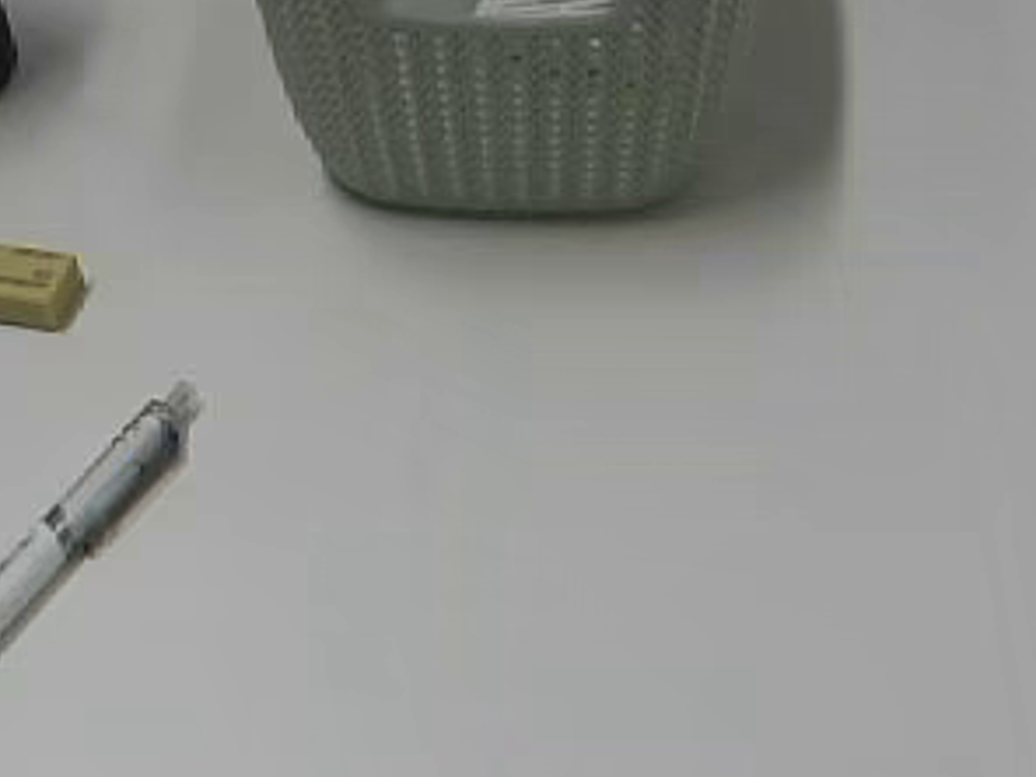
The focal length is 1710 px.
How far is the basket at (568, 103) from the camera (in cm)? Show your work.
Physical span ≈ 13.2 cm
Edges: (271, 38), (747, 38)
Span in pixels = 747 - 271 = 476 px
Distance = focal length · physical span / span in pixels = 1710 · 13.2 / 476 = 47.4 cm
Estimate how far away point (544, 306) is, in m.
0.49
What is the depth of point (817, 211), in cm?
51.7
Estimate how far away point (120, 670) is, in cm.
41.8
